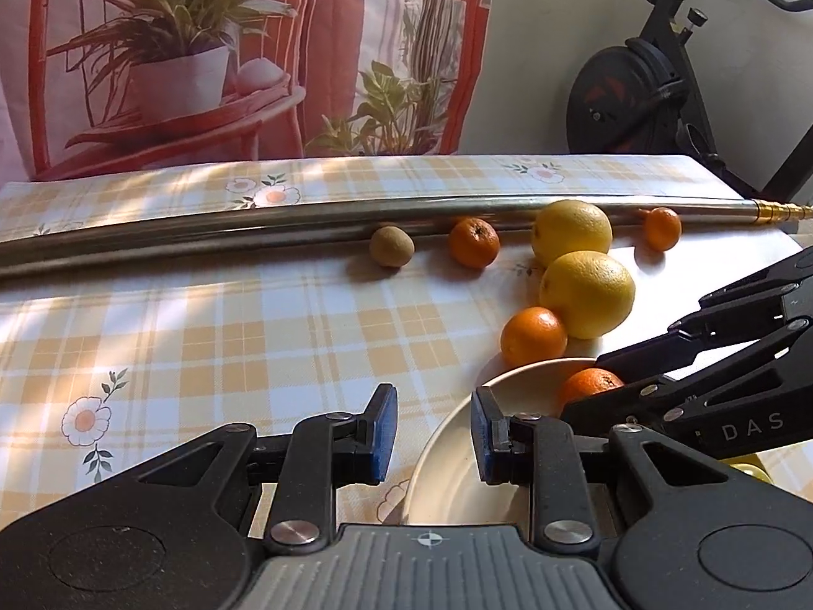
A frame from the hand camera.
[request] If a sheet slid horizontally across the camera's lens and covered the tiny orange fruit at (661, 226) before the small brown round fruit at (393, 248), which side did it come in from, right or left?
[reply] Right.
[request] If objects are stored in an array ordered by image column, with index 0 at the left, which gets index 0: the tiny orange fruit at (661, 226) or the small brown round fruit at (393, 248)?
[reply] The small brown round fruit.
